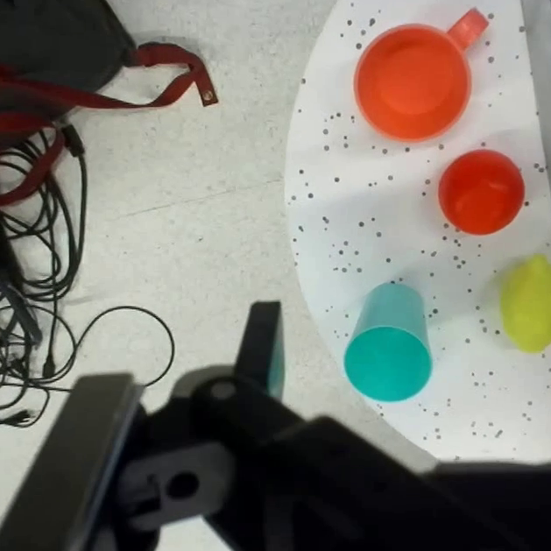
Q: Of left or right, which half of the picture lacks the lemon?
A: left
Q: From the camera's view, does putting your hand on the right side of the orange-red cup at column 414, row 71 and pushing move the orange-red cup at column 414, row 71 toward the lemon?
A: no
